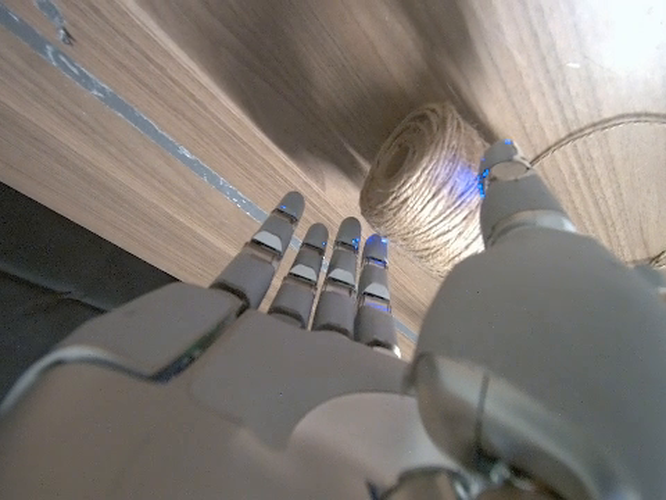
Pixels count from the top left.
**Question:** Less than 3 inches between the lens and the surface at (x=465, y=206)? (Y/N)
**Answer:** N

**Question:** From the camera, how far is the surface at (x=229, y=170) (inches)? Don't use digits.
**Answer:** ten inches

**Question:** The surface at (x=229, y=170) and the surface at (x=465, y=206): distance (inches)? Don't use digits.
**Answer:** seven inches

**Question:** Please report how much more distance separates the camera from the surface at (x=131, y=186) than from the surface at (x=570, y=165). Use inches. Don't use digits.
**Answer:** six inches

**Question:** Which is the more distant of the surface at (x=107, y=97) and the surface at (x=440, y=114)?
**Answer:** the surface at (x=107, y=97)

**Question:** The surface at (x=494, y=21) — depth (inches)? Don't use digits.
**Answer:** five inches

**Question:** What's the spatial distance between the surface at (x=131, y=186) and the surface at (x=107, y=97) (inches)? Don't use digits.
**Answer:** four inches

